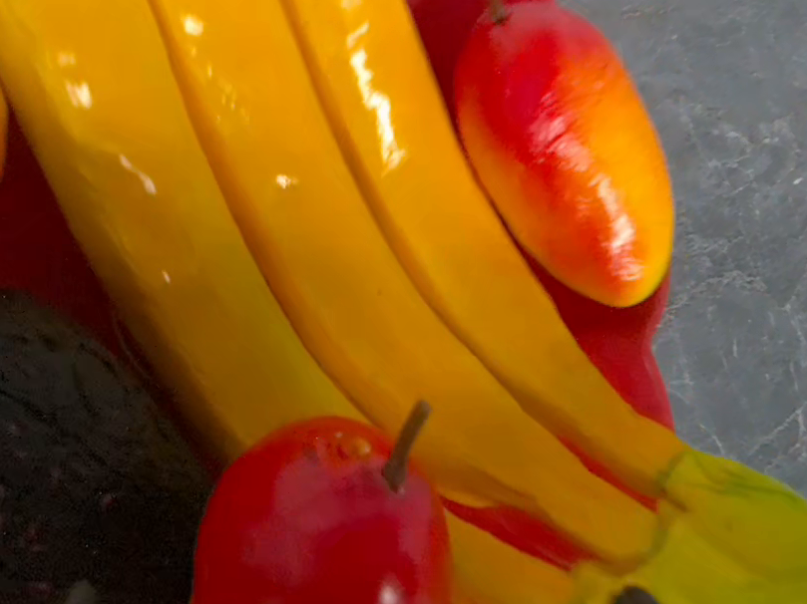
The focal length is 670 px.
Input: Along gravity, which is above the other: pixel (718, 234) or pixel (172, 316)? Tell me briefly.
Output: Pixel (172, 316) is higher.
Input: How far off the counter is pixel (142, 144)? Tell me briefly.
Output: Its height is 4.7 cm.
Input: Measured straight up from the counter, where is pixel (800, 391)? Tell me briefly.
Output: It's 0.0 cm up.
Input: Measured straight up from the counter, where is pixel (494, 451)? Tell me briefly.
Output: Its height is 5.3 cm.
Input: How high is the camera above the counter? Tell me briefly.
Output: The camera is at 18.5 cm.
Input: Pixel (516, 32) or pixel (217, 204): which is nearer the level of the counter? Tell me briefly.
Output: It's pixel (217, 204).
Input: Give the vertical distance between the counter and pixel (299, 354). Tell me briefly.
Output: Its height is 3.6 cm.
